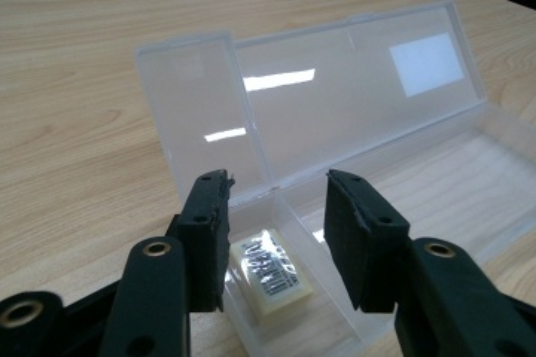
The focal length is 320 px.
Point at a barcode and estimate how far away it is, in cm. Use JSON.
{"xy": [273, 274], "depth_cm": 12.7}
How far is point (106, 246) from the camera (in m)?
0.146
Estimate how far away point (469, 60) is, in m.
0.215
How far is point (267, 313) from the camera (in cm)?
11.9
